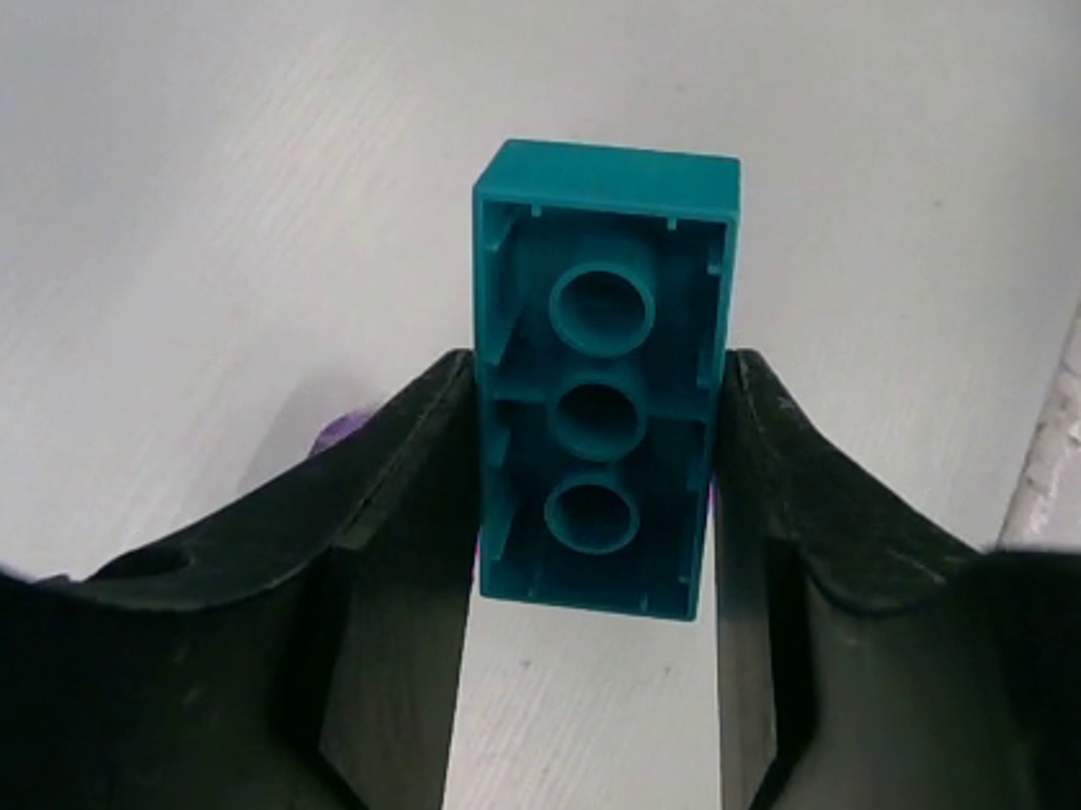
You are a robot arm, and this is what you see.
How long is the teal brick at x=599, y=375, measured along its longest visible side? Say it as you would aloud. Sixty-three millimetres.
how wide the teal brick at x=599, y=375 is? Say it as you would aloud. Thirty-one millimetres.
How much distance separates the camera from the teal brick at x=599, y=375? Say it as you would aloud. One hundred twenty-five millimetres.
